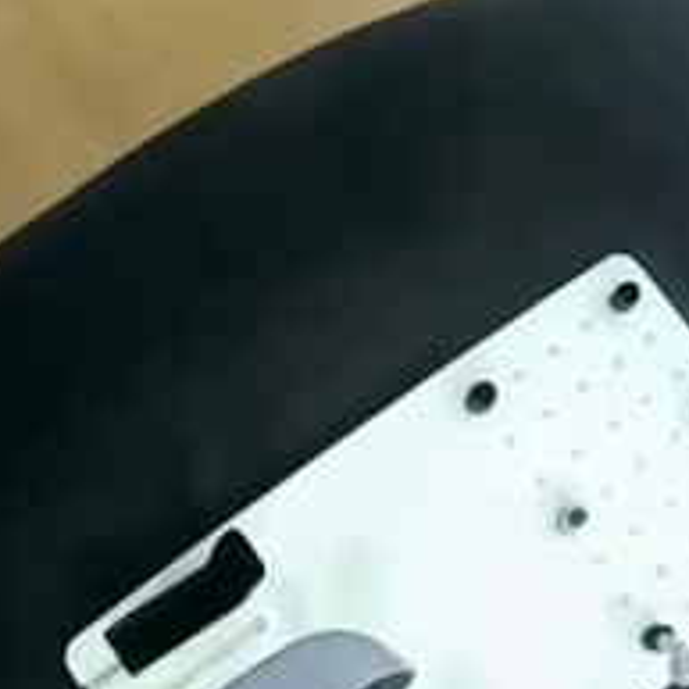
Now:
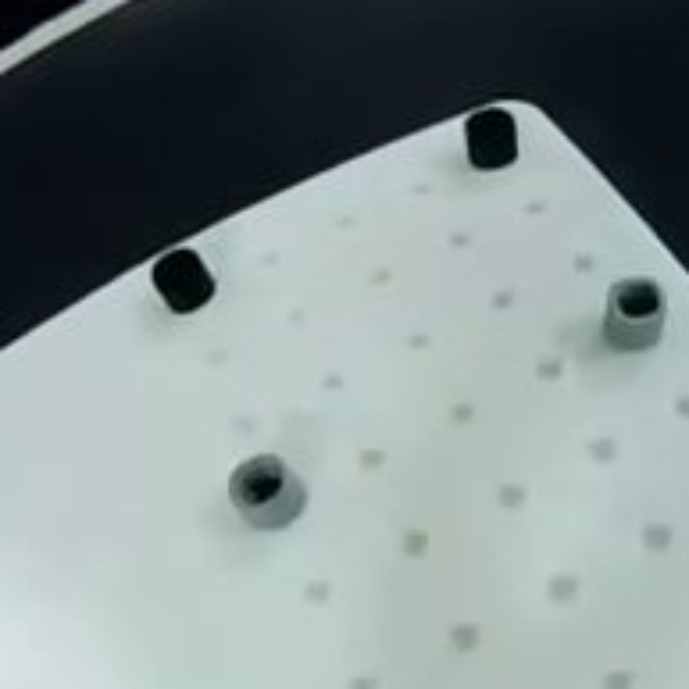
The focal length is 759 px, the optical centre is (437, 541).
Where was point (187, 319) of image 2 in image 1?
[482, 418]
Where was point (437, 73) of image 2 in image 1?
[558, 216]
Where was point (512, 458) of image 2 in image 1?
[667, 485]
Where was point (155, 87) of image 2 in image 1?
[341, 202]
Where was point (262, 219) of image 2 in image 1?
[501, 346]
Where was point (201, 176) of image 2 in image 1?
[428, 298]
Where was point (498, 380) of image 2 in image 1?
[653, 445]
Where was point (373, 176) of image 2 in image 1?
[558, 316]
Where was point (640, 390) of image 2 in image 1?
out of view
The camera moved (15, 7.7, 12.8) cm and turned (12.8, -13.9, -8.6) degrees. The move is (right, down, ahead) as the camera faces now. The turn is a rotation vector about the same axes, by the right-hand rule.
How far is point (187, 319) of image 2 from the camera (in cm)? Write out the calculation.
Match in image 1: (482, 418)
Lens distortion: too large to triangulate
Estimated depth: about 16.4 cm
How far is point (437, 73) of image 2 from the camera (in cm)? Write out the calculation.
Match in image 1: (558, 216)
Lens distortion: too large to triangulate
Estimated depth: about 19.2 cm
